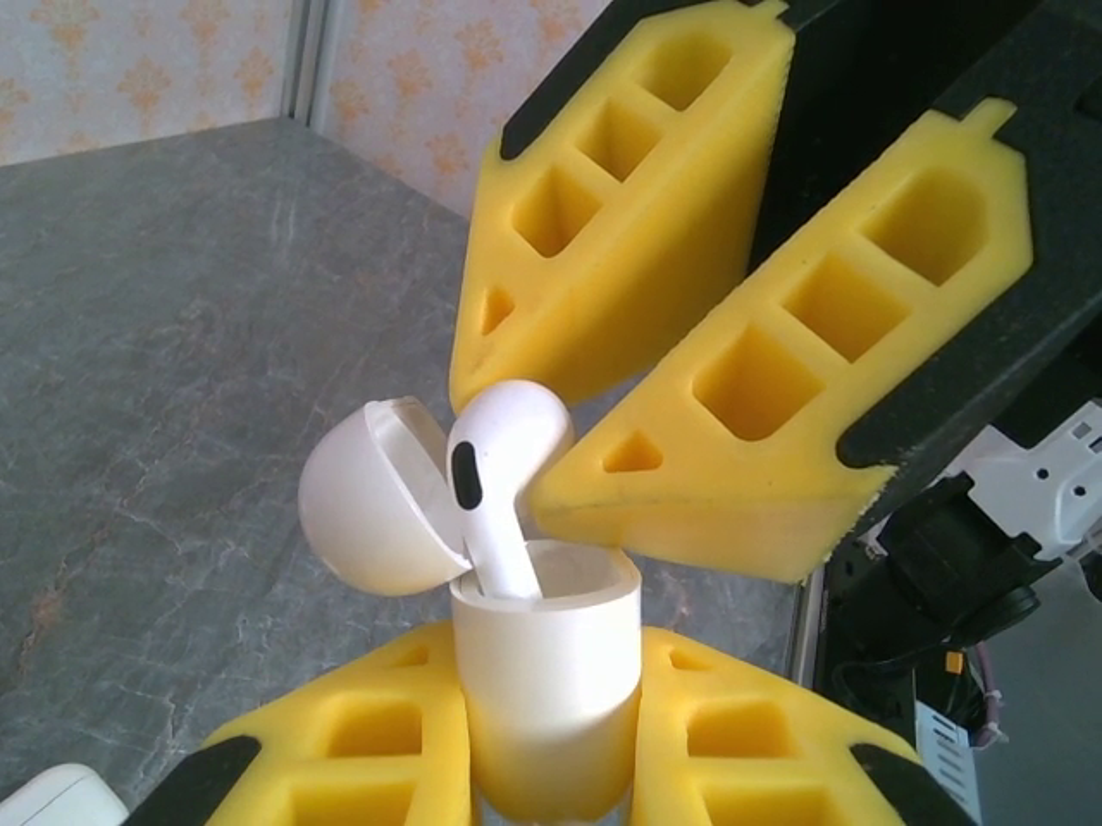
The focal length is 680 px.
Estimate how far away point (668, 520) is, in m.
0.074
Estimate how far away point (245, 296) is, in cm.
52.5
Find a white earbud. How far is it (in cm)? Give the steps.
Pixel: (505, 462)
Edges: (481, 586), (521, 381)
Apparent size = √((521 − 481)² + (586 − 381)²) = 209 px
True size ≈ 2.4 cm
Distance = focal length × true size / apparent size = 680 × 2.4 / 209 = 7.8 cm
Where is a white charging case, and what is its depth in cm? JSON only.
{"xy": [548, 663], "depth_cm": 6.6}
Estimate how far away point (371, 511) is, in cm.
6.5
